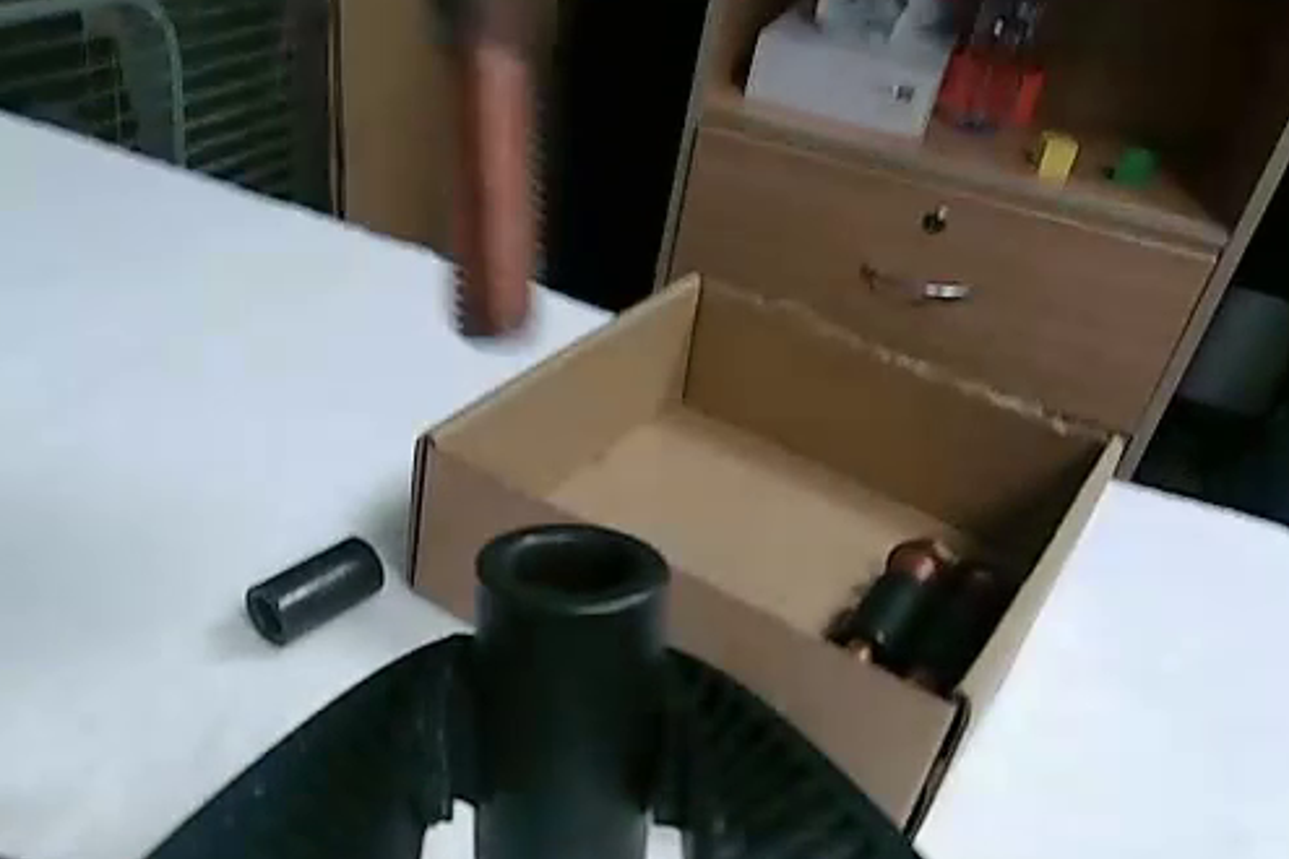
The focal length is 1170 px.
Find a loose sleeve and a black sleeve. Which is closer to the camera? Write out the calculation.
Loose sleeve: at (313, 589), depth ≈ 30.4 cm
Black sleeve: at (571, 654), depth ≈ 12.0 cm
Depths: 12.0 < 30.4
Closer to the camera: black sleeve
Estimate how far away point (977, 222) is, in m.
1.11
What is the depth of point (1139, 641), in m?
0.37
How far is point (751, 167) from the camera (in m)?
1.17
